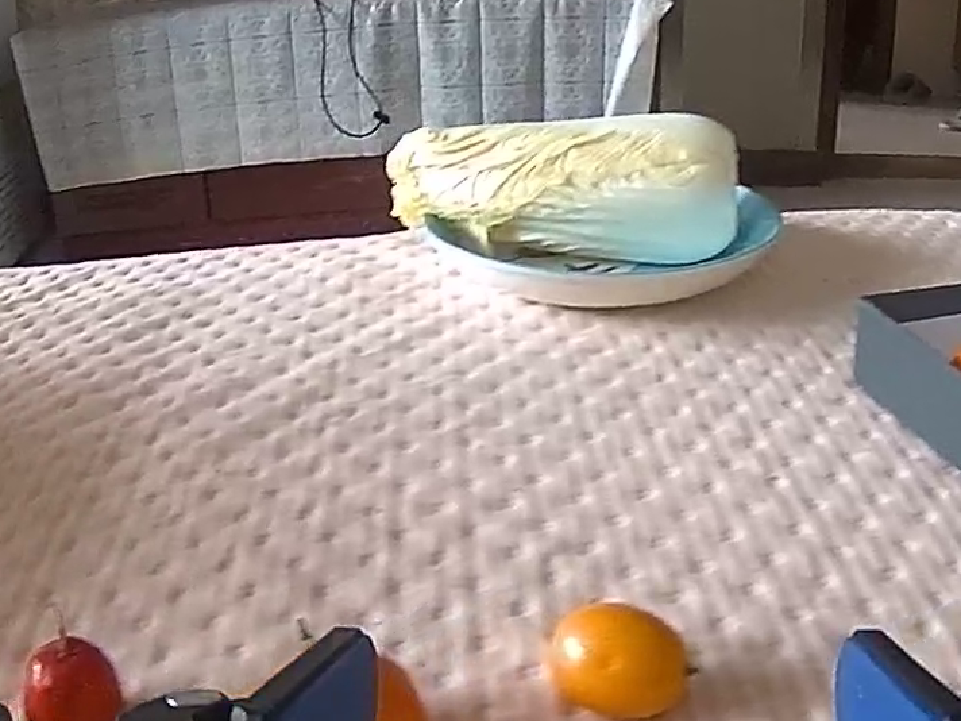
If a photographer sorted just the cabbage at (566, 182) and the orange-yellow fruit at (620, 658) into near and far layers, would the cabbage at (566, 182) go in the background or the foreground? the background
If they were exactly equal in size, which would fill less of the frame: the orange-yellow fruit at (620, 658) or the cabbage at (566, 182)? the cabbage
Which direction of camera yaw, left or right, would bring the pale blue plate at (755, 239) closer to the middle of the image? right
